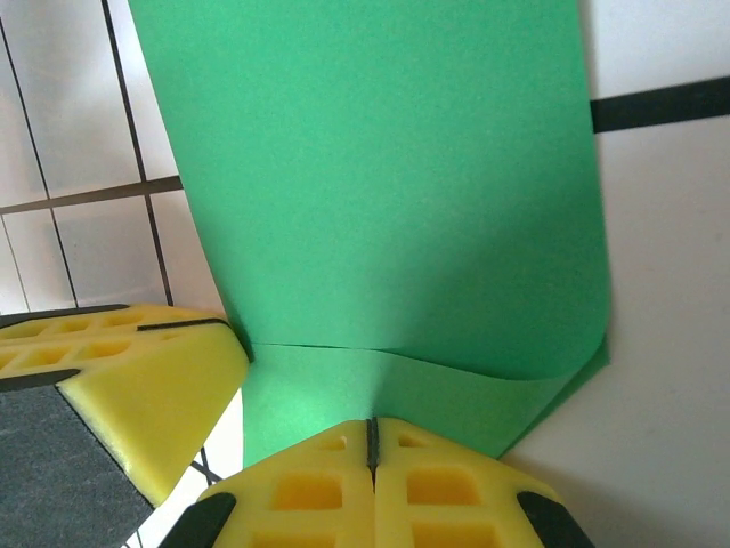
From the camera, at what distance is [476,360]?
0.244 ft

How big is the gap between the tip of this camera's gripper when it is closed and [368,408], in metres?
0.008

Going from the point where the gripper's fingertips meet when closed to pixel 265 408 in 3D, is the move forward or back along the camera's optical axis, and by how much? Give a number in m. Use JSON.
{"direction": "forward", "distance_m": 0.028}

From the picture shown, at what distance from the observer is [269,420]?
12.2 centimetres

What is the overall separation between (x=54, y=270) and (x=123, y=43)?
14.7cm

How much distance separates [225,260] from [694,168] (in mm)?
98

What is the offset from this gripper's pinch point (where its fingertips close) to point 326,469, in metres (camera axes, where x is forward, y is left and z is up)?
(-0.022, 0.008, 0.004)

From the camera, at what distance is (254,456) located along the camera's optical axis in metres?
0.132

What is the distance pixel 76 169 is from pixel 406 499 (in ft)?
0.573

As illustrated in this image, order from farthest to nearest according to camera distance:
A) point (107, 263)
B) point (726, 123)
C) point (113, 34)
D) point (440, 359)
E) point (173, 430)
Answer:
1. point (107, 263)
2. point (113, 34)
3. point (173, 430)
4. point (440, 359)
5. point (726, 123)

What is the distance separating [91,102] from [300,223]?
106 mm

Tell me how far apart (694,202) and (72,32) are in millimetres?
177

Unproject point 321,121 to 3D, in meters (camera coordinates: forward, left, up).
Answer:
(0.083, 0.008, 0.029)

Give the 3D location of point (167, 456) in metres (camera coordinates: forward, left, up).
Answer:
(0.097, 0.043, -0.039)

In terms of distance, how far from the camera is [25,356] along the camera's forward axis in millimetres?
100

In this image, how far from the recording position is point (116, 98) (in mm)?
136

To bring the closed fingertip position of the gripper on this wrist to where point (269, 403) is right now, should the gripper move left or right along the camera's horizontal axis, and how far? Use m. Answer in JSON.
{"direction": "left", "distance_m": 0.027}

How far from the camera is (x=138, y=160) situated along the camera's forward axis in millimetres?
136

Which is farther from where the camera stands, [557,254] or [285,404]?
[285,404]

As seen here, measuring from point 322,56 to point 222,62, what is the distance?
1.15 inches

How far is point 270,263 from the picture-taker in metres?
0.104

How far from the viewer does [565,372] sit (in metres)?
0.065

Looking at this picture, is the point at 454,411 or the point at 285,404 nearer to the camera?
the point at 454,411

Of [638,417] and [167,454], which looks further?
[167,454]

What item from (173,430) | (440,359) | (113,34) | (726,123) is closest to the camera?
(726,123)

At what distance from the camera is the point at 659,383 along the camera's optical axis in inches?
2.28

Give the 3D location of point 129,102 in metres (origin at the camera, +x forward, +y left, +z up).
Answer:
(0.131, 0.069, 0.052)
